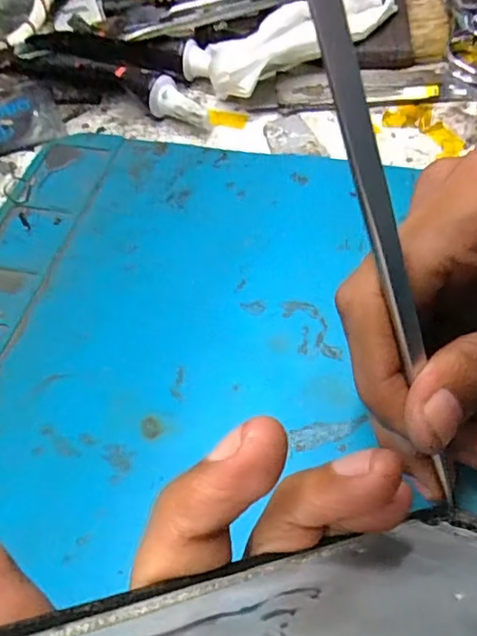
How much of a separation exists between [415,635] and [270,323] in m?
0.12

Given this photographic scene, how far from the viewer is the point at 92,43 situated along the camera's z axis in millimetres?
287

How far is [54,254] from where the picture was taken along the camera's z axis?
22.7 cm

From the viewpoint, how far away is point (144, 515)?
0.524 ft

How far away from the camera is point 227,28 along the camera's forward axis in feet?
0.92

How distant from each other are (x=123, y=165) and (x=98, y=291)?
0.07 metres

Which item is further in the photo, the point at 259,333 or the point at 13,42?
the point at 13,42

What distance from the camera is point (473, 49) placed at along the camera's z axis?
265 mm

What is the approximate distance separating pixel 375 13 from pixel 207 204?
0.431ft

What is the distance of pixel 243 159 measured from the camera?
0.805 ft

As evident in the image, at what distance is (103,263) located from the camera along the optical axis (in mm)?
222

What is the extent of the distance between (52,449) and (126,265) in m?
0.07

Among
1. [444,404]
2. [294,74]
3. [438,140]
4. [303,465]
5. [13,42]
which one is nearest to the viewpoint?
[444,404]

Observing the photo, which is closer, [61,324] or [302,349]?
[302,349]

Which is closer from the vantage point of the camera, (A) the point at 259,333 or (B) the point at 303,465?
(B) the point at 303,465

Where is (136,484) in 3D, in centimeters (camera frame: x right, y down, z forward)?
(-2.9, 5.0, 16.6)

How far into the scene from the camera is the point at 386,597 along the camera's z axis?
0.09 m

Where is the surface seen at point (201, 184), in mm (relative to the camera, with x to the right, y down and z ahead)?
(-12, -53, 239)

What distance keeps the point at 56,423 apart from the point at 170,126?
147mm

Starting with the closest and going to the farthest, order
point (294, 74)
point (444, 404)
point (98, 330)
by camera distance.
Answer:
point (444, 404) → point (98, 330) → point (294, 74)

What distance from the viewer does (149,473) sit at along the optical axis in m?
0.17

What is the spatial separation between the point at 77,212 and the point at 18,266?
3.2 centimetres

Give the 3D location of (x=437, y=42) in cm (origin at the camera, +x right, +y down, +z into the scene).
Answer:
(9.6, -12.9, 26.3)
